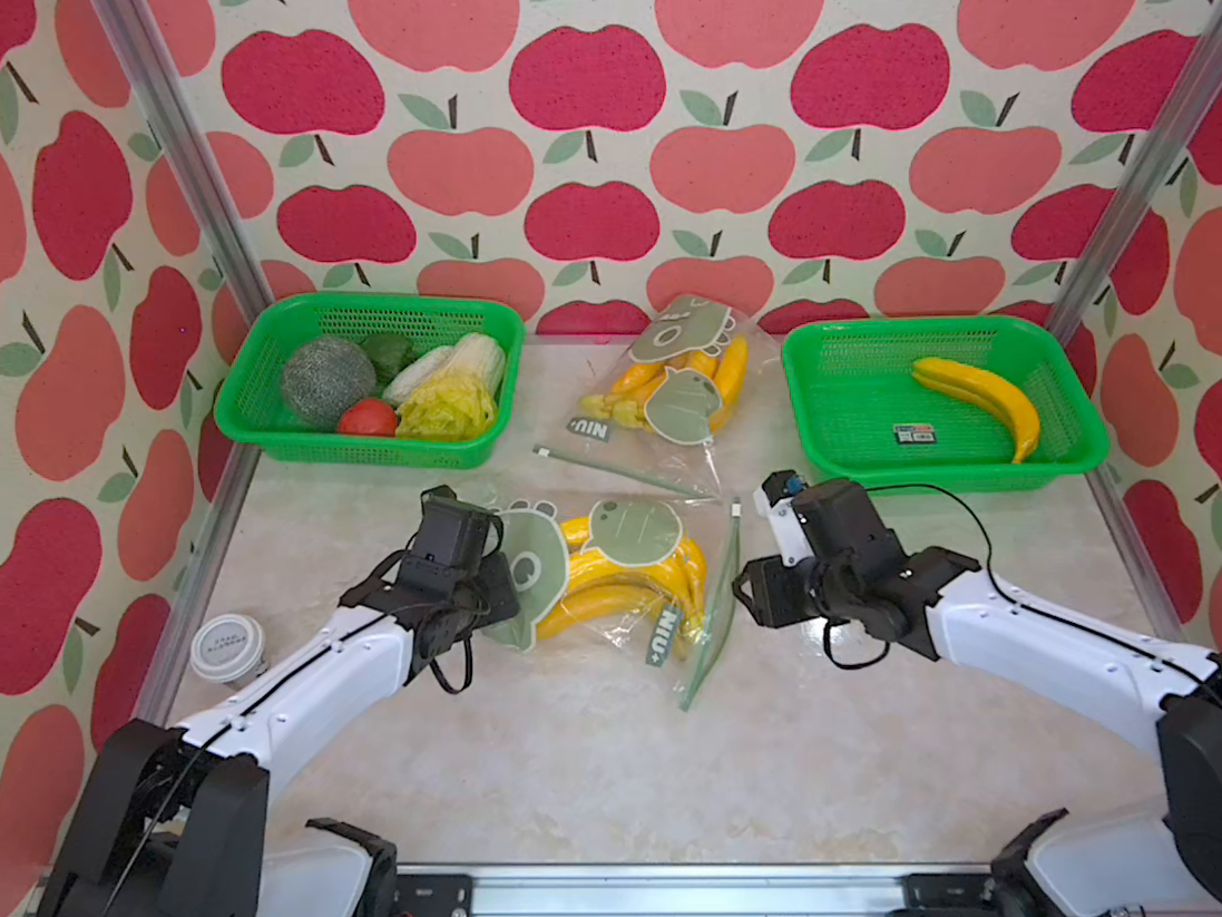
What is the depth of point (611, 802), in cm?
82.6
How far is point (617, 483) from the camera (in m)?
1.05
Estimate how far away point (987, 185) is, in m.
1.08
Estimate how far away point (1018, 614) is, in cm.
56.8
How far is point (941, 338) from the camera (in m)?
1.13
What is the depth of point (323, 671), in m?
0.54
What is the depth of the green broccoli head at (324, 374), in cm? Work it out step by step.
Opposite edges: (295, 345), (354, 404)
Actual size ≈ 10.4 cm
Apparent size = sqrt((354 - 295)^2 + (404 - 345)^2) = 83 px
Focal length ≈ 820 px
Distance = focal length * actual size / apparent size = 820 * 10.4 / 83 = 102.7 cm
